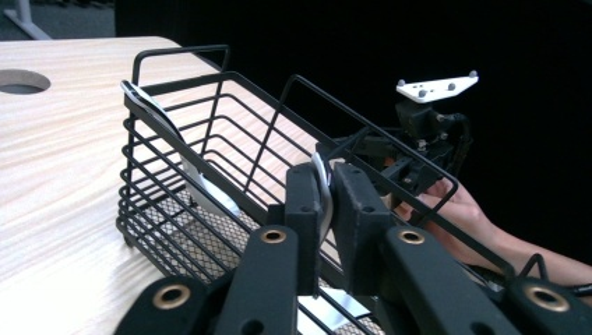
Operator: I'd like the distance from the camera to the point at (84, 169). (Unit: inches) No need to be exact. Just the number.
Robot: 10
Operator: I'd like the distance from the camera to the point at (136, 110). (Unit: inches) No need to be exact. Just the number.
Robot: 5
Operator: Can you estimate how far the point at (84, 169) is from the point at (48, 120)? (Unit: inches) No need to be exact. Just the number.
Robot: 3
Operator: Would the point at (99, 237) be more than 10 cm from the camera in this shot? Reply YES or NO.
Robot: YES
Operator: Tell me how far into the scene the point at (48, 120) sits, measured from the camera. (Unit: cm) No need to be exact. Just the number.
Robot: 28
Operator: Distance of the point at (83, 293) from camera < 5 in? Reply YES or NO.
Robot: NO
